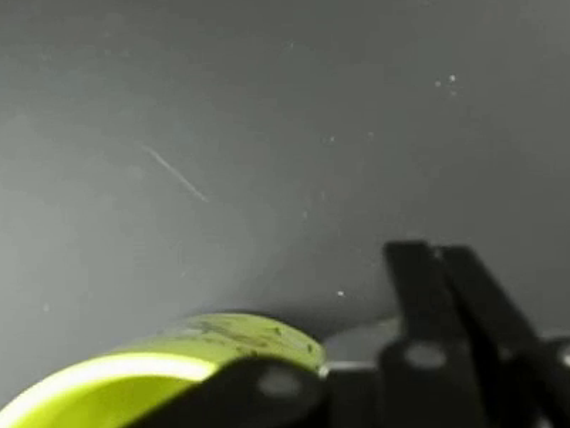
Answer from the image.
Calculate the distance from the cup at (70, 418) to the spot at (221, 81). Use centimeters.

11.5 centimeters

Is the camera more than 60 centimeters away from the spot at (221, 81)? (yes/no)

no

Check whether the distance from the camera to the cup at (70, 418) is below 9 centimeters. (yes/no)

no

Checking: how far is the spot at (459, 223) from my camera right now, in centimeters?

28.9 centimeters

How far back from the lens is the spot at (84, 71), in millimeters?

301 millimeters

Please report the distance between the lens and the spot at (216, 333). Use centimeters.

26.9 centimeters

